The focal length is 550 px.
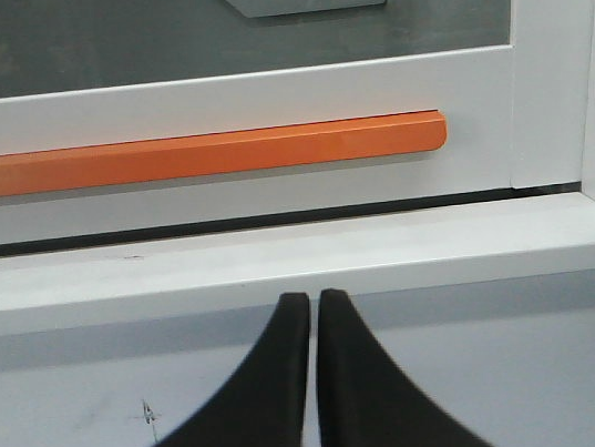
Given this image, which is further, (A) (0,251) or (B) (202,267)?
(A) (0,251)

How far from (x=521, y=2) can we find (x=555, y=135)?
3.68 inches

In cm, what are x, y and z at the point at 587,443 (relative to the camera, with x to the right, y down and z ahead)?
(22.5, 17.0, 42.8)

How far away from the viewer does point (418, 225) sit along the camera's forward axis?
15.23 inches

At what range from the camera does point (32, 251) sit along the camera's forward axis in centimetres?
41.6

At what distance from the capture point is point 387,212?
416 millimetres

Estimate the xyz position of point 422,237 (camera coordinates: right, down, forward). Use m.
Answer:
(0.086, 0.010, 0.373)

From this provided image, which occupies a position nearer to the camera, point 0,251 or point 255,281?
point 255,281

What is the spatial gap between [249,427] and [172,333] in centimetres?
31.8

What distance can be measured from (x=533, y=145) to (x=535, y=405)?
19.5 centimetres

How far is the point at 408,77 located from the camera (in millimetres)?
359

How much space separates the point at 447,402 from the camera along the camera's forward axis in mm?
410

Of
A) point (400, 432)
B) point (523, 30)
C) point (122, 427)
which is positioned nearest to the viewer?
point (400, 432)

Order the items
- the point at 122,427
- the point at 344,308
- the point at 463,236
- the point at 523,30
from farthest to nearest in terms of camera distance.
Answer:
the point at 122,427
the point at 463,236
the point at 523,30
the point at 344,308

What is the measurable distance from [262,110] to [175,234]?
0.385ft

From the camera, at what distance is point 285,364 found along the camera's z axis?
8.7 centimetres

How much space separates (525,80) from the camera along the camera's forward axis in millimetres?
349

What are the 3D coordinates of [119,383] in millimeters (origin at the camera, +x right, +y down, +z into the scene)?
(-122, 110, 390)

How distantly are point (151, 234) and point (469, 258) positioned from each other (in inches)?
9.00

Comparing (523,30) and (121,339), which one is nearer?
(523,30)

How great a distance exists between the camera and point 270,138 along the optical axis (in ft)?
1.170

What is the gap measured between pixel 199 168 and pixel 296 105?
0.253ft

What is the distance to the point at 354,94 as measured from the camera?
0.366 meters
